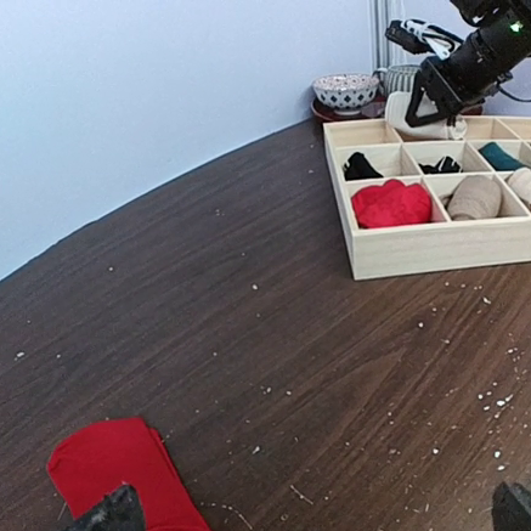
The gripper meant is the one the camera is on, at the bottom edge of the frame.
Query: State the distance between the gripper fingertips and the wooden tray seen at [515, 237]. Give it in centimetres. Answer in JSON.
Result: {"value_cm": 32.5}
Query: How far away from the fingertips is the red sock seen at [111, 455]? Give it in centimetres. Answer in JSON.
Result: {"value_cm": 21.2}
